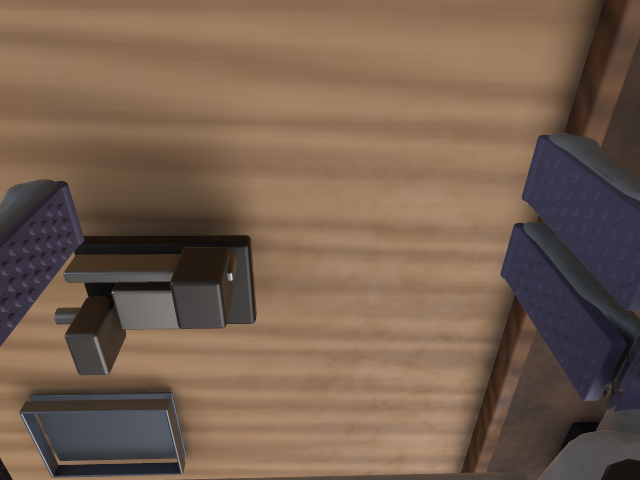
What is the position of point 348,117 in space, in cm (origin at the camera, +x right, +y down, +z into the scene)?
(2.6, -11.0, 42.5)

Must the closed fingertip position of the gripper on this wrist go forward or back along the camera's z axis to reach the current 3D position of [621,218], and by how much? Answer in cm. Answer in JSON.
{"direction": "back", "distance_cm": 4.0}

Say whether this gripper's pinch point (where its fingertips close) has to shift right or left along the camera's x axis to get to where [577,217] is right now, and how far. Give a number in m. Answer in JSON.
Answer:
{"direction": "right", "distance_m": 0.062}

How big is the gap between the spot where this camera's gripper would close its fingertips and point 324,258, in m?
0.379

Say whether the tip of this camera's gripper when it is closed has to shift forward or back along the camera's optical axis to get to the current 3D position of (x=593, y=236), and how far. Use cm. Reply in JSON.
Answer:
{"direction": "back", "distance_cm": 3.1}

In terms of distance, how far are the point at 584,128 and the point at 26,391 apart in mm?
696

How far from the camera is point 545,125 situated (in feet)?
1.430

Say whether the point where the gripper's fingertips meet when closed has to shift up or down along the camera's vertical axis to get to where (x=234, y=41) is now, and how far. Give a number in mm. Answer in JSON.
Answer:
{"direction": "up", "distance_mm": 155}

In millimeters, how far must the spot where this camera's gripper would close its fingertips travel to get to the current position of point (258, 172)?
330

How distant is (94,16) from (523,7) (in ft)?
1.127

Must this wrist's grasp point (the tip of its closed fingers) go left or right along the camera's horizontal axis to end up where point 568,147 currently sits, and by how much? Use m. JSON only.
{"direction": "right", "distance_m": 0.064}

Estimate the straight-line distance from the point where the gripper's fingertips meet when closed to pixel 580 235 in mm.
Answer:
68

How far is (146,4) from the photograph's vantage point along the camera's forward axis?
371 mm

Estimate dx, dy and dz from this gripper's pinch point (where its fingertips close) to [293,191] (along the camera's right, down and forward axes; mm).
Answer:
(-21, -39, 333)

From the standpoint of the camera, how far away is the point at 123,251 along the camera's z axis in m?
0.426

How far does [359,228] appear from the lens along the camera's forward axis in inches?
19.24

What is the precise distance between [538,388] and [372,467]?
4.452ft

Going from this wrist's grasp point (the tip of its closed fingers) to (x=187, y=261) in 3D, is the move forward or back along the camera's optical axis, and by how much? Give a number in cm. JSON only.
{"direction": "forward", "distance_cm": 25.4}

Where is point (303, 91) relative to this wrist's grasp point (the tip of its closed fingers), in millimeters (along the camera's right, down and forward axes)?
(-9, -121, 282)

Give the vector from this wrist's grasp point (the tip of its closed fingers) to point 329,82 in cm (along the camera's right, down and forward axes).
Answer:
(1.3, -12.8, 27.8)
